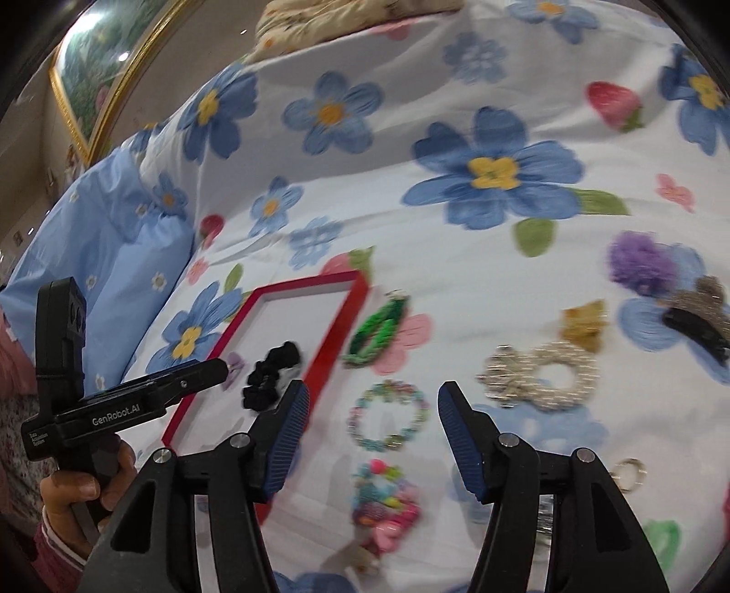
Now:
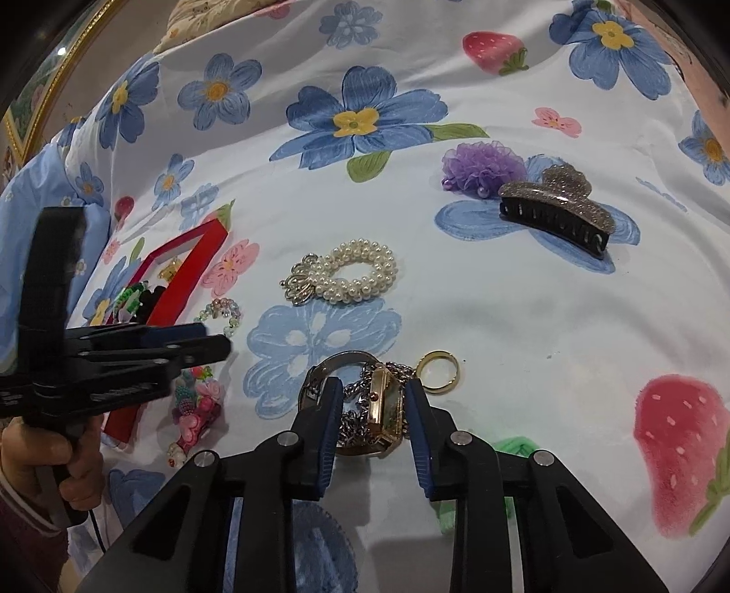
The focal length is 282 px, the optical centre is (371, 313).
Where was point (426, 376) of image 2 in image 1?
[619, 478]
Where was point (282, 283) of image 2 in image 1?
[479, 377]
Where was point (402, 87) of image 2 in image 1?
[533, 136]
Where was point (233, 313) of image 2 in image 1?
[417, 403]
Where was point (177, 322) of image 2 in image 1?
[326, 393]
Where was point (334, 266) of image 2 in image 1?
[535, 365]
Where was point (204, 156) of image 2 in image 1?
[314, 184]
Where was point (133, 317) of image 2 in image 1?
[254, 373]
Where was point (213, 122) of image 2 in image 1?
[327, 148]
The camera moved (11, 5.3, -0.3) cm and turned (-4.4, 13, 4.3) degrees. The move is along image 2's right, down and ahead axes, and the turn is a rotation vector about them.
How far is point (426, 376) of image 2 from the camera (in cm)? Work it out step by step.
Match in image 1: (619, 478)
Lens distortion: too large to triangulate
Estimated depth ≈ 14.3 cm
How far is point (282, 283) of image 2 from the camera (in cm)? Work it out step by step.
Match in image 1: (479, 377)
Lens distortion: too large to triangulate
Estimated depth ≈ 21.9 cm
